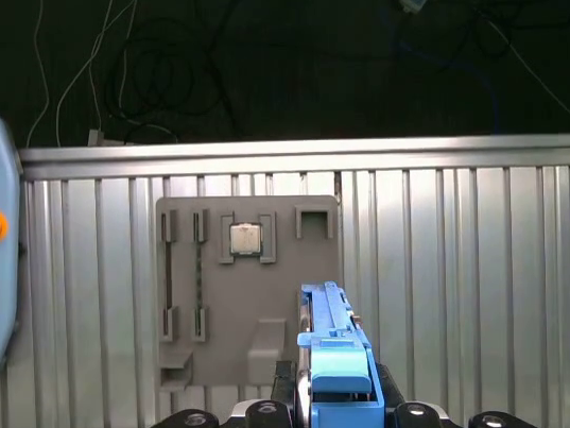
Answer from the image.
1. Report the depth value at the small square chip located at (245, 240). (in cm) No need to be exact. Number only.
47
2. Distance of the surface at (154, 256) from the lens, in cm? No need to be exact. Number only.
49
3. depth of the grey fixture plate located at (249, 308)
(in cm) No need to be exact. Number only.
48
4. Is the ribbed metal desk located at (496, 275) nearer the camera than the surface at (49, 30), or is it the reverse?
ribbed metal desk located at (496, 275)
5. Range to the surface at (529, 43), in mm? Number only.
1307
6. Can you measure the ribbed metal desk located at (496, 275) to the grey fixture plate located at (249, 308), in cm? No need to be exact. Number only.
29
